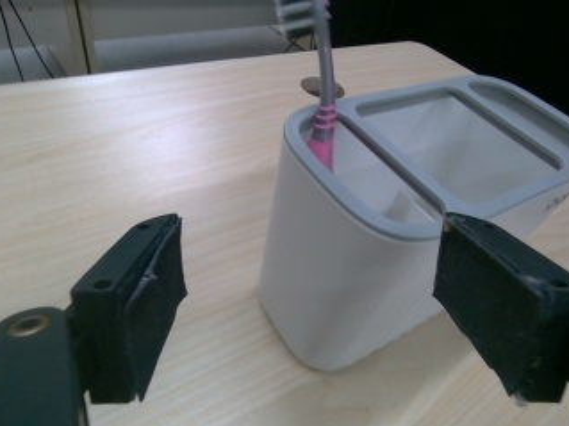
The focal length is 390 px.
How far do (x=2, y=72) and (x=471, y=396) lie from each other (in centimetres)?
157.0

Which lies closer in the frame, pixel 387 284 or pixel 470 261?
pixel 470 261

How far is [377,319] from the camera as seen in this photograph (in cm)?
16.2

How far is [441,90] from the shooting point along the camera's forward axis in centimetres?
19.8

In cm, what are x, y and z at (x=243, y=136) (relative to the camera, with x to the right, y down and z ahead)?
(-3.6, -6.6, 33.3)

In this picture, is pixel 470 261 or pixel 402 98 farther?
pixel 402 98

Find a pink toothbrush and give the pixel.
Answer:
(323, 98)

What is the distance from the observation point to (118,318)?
0.213 feet

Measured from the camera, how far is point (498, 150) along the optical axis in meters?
0.20

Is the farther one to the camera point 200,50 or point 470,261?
point 200,50

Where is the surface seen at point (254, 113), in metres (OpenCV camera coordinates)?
(-0.029, -0.093, 0.362)

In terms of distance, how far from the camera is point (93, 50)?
4.370ft

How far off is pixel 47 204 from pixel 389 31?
146.0 cm

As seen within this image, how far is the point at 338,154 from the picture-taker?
168 millimetres

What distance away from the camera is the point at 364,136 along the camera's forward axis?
15.6 cm

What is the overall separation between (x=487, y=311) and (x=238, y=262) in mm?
174

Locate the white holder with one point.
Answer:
(430,221)

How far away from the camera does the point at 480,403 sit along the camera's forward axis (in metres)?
0.20

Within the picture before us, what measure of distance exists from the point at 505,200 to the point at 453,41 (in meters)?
1.32
